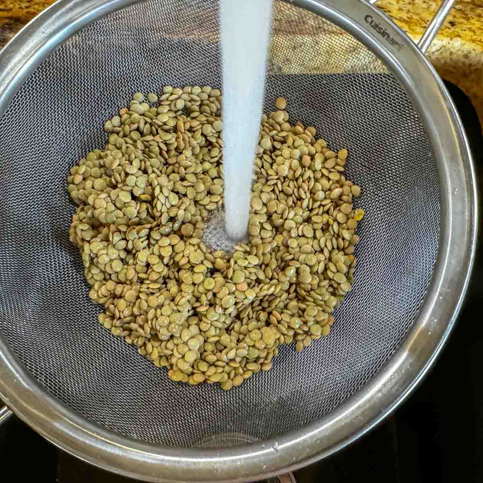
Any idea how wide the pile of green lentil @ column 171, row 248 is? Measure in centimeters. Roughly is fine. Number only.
13
